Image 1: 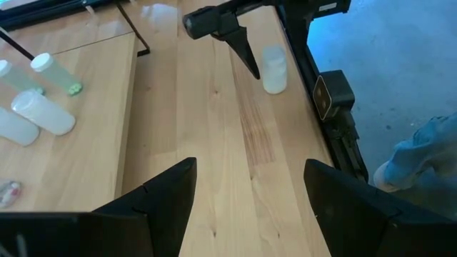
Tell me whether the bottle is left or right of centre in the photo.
left
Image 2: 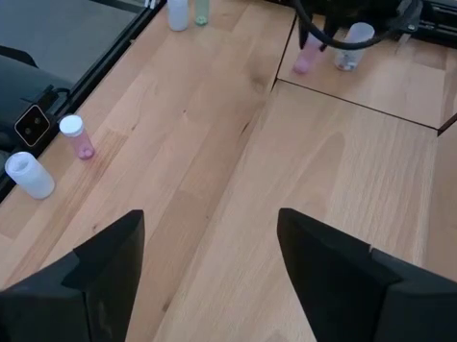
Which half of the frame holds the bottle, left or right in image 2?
left
